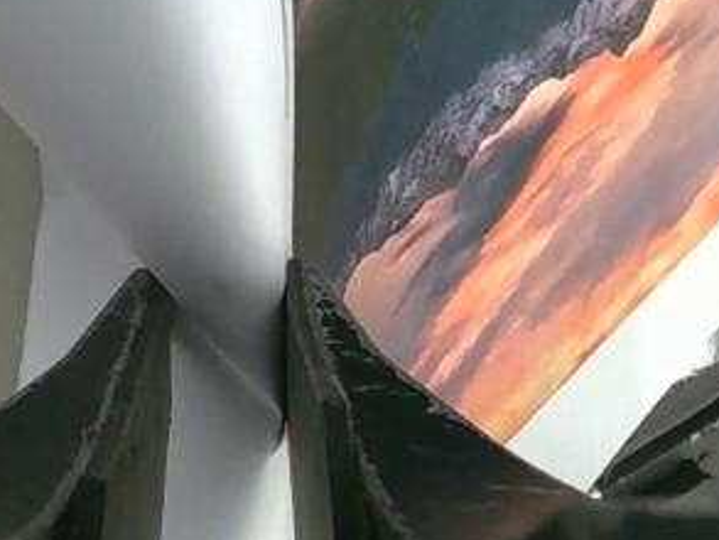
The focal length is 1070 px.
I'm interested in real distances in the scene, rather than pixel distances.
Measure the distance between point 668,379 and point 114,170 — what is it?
254mm

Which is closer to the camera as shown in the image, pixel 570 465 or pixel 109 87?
pixel 109 87

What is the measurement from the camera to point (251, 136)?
0.485 ft

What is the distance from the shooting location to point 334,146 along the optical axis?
213 millimetres

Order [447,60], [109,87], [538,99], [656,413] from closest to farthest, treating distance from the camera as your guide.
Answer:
1. [109,87]
2. [447,60]
3. [538,99]
4. [656,413]

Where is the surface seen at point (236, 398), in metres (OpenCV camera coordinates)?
(-0.019, 0.019, 0.160)

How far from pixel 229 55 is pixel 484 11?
0.303 ft

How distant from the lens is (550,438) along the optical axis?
1.056ft

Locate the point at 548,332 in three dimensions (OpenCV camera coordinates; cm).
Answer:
(5.0, 1.6, 29.7)

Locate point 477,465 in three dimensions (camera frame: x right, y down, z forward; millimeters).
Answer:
(9, 15, 86)

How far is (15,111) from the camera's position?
151mm

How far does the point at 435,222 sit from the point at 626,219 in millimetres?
77

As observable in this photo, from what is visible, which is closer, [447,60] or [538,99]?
[447,60]

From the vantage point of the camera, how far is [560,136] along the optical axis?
263 millimetres

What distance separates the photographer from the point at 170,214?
0.466 ft

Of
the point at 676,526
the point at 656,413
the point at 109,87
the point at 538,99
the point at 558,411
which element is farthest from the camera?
the point at 656,413

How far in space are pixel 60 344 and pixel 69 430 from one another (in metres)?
0.11

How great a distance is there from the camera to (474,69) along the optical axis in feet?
0.76

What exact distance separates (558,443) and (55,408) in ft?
0.82

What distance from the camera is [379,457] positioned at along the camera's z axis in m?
0.09

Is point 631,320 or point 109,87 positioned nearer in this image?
point 109,87

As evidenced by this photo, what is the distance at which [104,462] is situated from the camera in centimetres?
8.4

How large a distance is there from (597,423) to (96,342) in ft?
0.81
